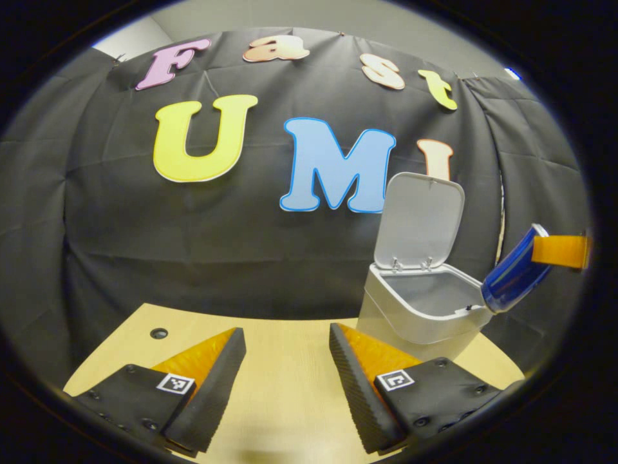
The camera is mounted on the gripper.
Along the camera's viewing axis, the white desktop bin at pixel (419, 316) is 0.215 metres out.
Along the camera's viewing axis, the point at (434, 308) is 0.421 metres out.
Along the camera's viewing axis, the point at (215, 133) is 0.532 metres out.
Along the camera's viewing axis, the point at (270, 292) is 0.644 metres out.
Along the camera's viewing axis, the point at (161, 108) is 0.458 metres out.
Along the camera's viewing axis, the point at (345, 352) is 0.102 metres out.
